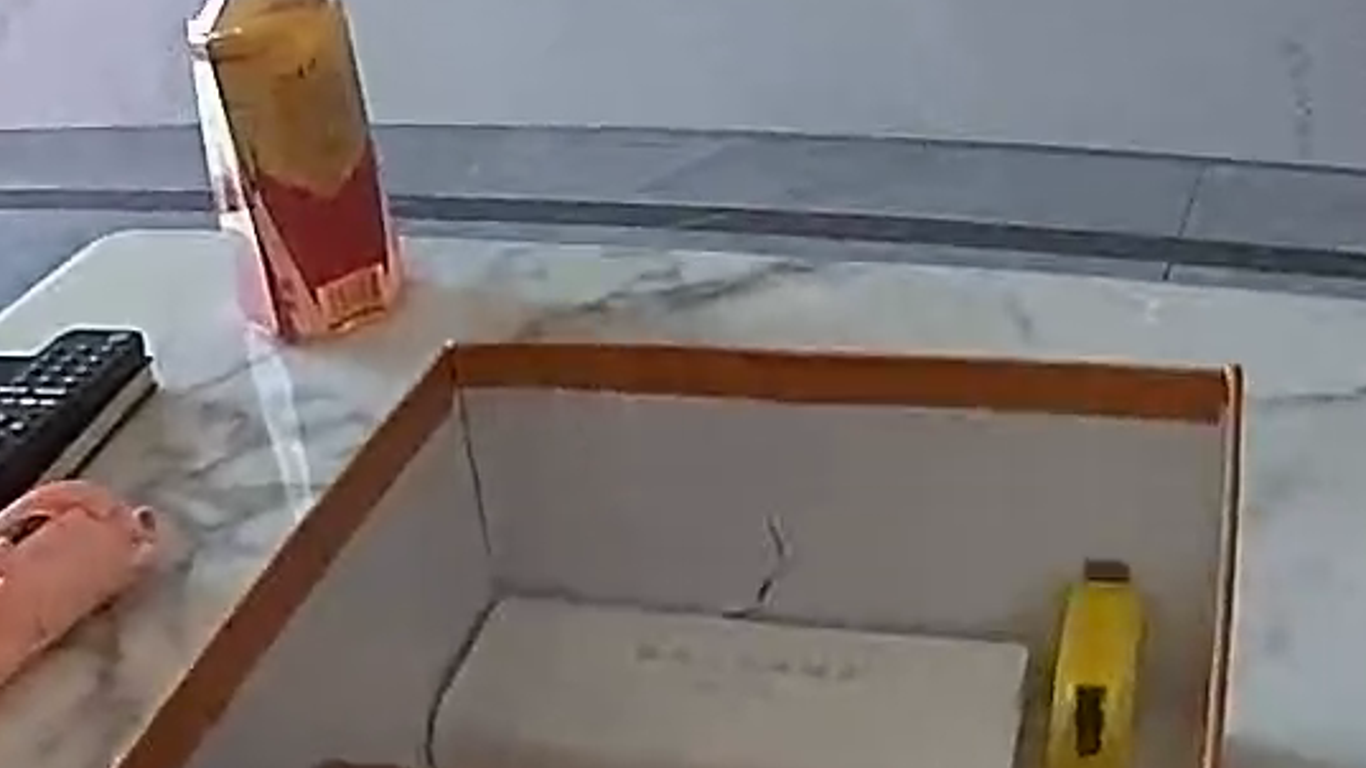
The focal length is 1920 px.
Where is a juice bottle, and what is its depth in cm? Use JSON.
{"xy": [273, 36], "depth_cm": 72.8}
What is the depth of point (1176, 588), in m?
0.503
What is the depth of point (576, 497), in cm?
53.2
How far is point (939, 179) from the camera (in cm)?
194.9
